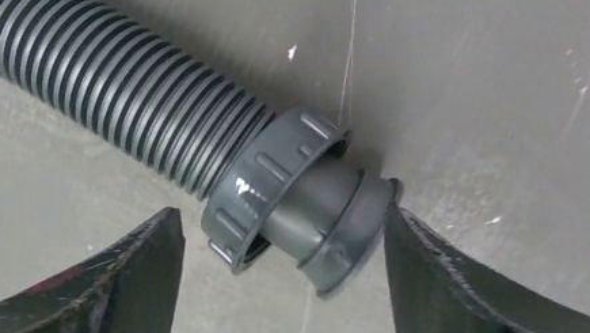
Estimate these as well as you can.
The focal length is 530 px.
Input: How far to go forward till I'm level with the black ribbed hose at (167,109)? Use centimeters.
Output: About 4.8 centimeters along the axis.
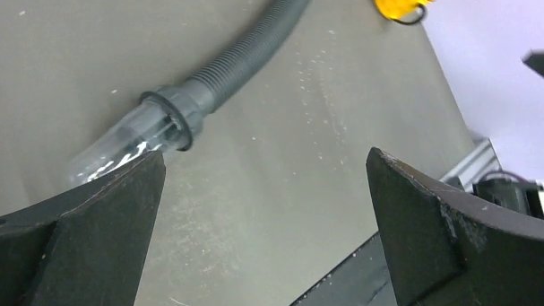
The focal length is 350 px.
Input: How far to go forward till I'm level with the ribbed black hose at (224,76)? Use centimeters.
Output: About 19.3 centimeters along the axis.
